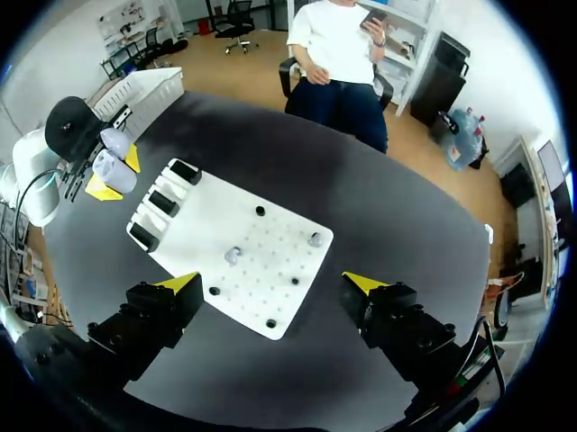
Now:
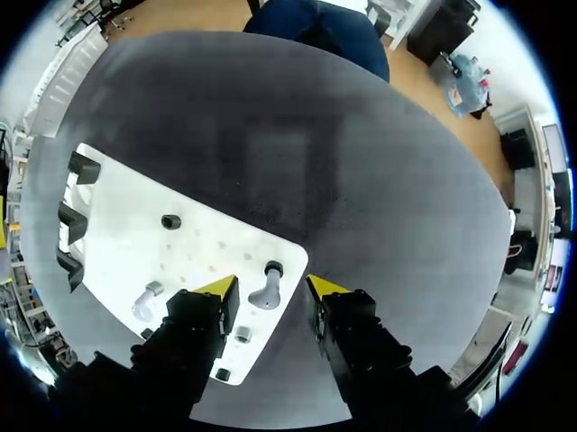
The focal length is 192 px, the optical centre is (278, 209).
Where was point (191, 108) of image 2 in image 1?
[270, 156]
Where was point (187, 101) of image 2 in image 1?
[266, 151]
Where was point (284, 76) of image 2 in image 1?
[320, 146]
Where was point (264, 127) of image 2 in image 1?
[311, 172]
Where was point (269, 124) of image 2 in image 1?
[313, 171]
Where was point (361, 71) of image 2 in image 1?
[362, 143]
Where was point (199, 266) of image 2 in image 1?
[272, 238]
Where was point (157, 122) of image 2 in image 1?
[246, 159]
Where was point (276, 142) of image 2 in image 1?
[317, 180]
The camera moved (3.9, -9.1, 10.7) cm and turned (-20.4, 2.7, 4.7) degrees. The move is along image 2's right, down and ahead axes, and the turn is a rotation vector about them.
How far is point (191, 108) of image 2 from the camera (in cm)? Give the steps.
Same point in image 1: (270, 156)
Lens distortion: too large to triangulate
Estimated depth ≈ 13.8 cm
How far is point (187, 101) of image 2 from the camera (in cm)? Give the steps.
Same point in image 1: (266, 151)
Lens distortion: too large to triangulate
Estimated depth ≈ 13.8 cm
